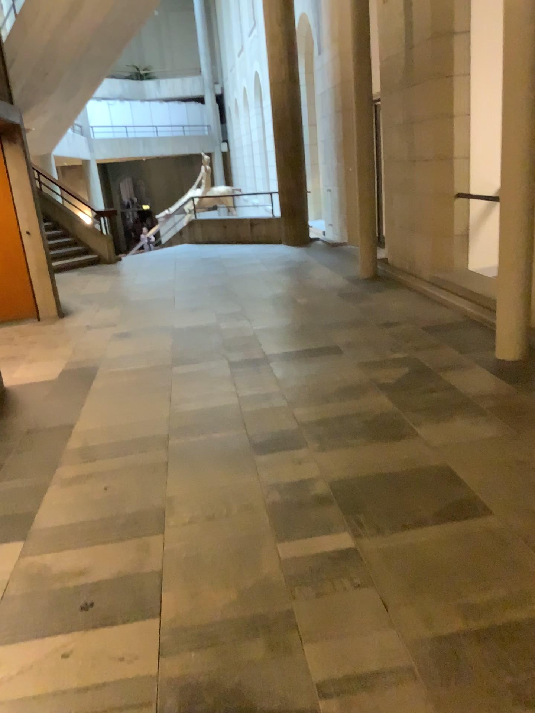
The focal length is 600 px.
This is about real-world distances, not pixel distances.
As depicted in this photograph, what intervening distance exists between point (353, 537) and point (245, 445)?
3.30 feet

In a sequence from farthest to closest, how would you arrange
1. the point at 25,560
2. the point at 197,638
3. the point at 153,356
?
the point at 153,356
the point at 25,560
the point at 197,638

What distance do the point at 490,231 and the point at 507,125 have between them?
827 mm

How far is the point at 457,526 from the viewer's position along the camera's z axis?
7.82ft

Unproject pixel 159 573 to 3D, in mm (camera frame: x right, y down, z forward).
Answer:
(-410, 858, 2273)

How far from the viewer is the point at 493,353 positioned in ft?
13.6

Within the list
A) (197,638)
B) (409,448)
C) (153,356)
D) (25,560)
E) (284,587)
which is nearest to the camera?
(197,638)

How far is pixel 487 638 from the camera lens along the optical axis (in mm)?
1838

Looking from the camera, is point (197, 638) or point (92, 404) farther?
point (92, 404)

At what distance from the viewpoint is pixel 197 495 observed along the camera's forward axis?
2793 mm

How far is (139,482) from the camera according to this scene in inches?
117

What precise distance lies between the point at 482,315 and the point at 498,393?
1.27 meters

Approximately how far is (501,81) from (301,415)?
2.46m

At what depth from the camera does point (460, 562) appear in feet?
7.15

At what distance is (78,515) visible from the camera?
107 inches

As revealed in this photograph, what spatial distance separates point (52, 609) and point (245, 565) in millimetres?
706

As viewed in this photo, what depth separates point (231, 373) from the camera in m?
4.34

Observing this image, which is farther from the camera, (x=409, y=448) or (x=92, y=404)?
(x=92, y=404)

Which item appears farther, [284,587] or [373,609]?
[284,587]

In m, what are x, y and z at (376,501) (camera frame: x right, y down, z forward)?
(0.48, 0.67, 2.61)

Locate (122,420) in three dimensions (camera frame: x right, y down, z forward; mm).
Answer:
(-902, 452, 3744)

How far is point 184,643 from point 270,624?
286mm

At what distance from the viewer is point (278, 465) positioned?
3.00 metres
